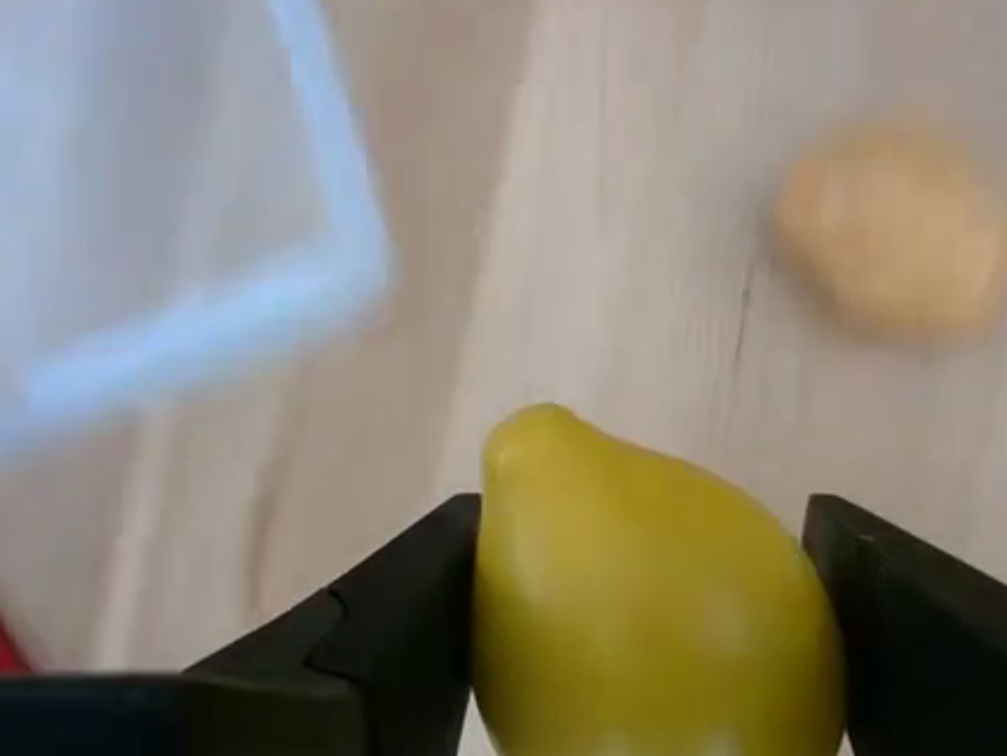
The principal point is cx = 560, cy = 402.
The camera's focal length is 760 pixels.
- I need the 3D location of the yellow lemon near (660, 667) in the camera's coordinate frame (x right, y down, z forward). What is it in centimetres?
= (0.9, 2.5, 7.1)
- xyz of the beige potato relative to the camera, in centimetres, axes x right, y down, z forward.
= (7.6, -4.1, 17.1)
